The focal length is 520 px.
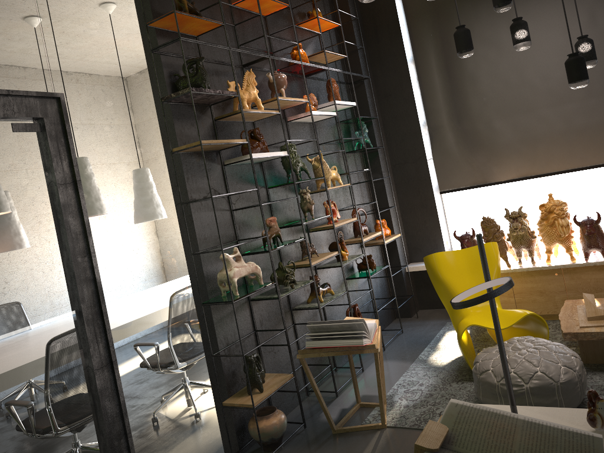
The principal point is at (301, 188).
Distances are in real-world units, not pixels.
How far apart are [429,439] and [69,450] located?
2067 mm

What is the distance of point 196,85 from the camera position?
11.5 ft

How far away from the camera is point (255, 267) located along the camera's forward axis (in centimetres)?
359

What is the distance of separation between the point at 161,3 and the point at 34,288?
2043mm

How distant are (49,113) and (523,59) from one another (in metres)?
4.48

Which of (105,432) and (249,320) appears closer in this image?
(105,432)

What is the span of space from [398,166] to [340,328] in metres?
2.99

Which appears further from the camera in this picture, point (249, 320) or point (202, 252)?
point (249, 320)

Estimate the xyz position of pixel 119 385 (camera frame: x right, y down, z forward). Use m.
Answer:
(-0.99, 1.07, 2.83)

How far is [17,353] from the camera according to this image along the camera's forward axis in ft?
8.07

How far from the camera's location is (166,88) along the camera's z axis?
11.4ft

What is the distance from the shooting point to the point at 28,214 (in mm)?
2617

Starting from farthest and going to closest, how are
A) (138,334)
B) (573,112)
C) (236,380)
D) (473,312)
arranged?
(573,112), (473,312), (236,380), (138,334)

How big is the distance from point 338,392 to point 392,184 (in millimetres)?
2636

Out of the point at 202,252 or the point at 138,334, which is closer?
the point at 138,334

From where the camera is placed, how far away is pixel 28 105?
2686 mm

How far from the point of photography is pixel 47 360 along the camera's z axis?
2.57 m

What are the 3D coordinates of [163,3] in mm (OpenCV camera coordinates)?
(-953, -1272, 3579)

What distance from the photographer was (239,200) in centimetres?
391

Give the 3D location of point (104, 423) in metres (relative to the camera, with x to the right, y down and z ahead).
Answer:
(-1.04, 1.23, 2.75)

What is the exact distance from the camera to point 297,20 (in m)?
5.18

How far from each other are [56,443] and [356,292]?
3.23m

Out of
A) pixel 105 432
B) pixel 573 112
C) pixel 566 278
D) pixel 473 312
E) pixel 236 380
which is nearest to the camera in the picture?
pixel 105 432
